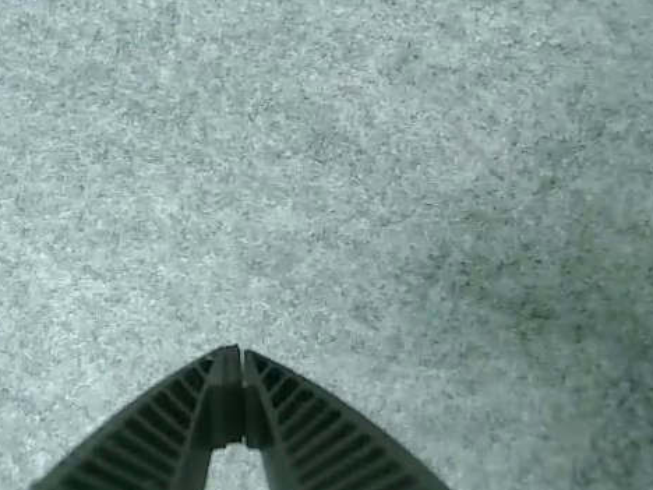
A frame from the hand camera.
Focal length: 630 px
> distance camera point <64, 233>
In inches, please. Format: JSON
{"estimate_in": 9.3}
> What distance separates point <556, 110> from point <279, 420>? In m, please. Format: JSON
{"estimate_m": 0.182}
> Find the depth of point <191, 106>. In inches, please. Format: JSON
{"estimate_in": 9.1}
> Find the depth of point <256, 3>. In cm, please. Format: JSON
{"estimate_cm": 22.9}
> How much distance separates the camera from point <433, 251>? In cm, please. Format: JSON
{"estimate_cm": 24.2}
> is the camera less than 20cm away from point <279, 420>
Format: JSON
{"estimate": true}
